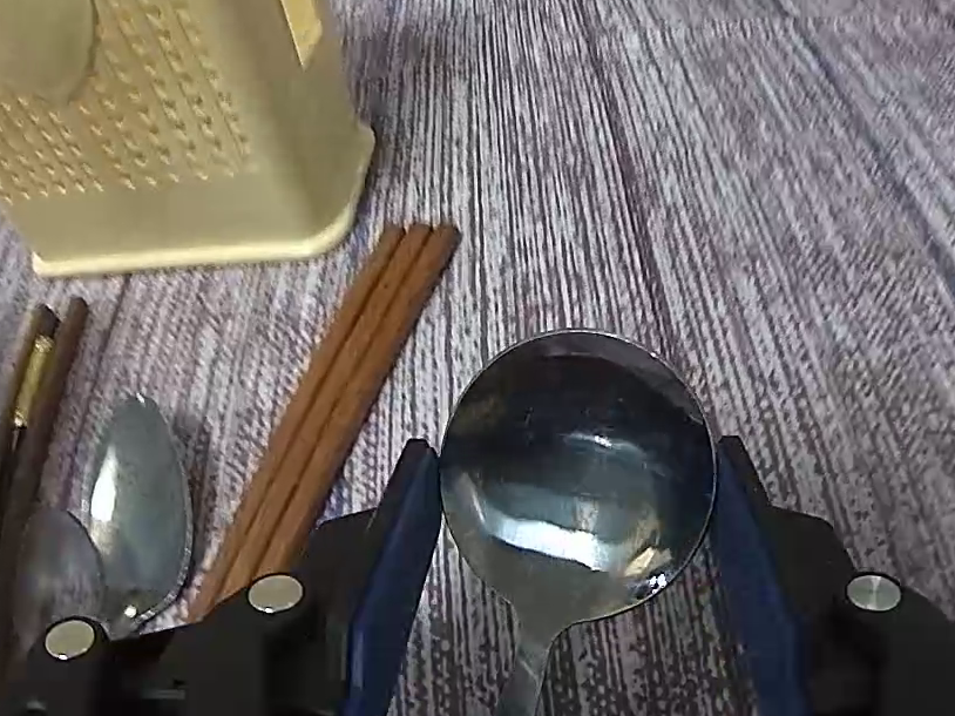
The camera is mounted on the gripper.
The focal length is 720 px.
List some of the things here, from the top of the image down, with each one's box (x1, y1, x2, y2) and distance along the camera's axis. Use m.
1. metal spoon: [86, 394, 194, 637]; 0.139 m
2. metal spoon: [11, 506, 107, 663]; 0.128 m

